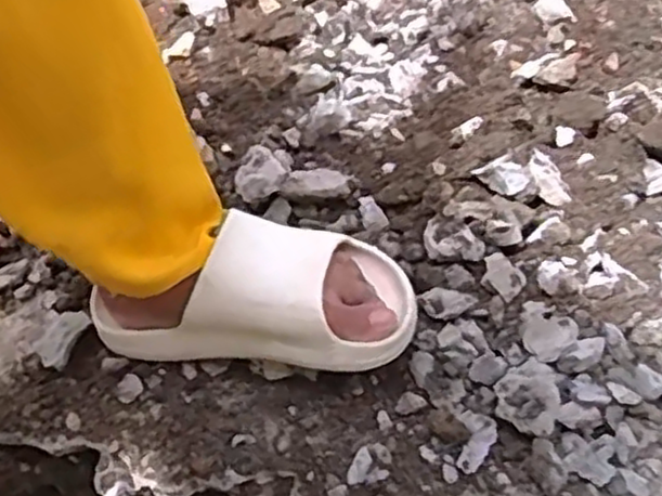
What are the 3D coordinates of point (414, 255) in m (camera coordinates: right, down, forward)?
(0.070, 0.006, 0.658)

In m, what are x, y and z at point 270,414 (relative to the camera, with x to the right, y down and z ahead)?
(-0.046, 0.128, 0.618)

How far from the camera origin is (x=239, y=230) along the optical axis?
23.36 inches

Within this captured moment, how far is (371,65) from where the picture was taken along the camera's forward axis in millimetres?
833

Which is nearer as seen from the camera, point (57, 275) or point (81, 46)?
point (81, 46)

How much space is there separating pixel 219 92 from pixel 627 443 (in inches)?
18.60

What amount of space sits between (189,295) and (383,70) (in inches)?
14.02

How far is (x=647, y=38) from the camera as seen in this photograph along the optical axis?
83.4cm

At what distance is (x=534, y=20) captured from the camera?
2.861 feet

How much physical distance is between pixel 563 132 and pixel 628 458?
1.030 ft

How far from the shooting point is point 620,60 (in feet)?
2.692

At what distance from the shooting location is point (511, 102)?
0.753 meters

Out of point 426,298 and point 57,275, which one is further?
point 57,275

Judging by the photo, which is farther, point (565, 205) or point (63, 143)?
point (565, 205)

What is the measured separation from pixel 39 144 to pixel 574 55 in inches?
21.57

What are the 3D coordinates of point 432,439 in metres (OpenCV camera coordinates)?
(0.074, 0.139, 0.575)

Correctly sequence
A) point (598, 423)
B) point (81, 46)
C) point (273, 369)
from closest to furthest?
point (81, 46) < point (598, 423) < point (273, 369)

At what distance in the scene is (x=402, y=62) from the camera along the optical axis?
842mm

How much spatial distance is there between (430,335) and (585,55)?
389mm

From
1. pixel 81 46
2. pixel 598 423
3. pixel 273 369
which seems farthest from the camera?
pixel 273 369

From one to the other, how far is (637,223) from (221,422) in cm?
37.3

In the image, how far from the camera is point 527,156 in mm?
675

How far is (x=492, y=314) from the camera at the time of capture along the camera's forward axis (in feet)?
2.035
